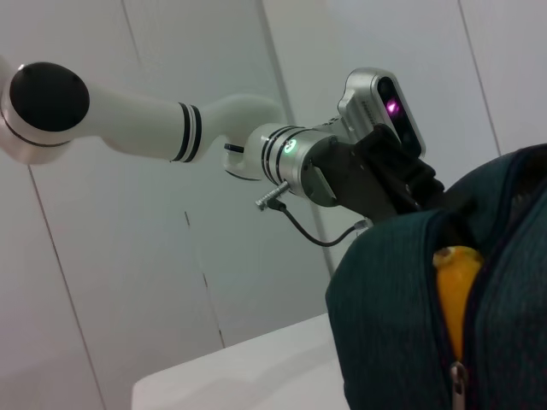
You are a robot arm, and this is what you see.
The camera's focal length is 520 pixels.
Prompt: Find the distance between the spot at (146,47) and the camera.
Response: roughly 1405 mm

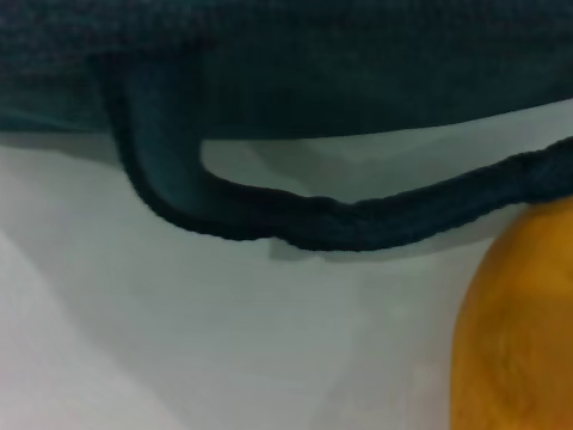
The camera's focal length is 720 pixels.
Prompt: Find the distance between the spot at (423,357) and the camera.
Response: roughly 216 mm

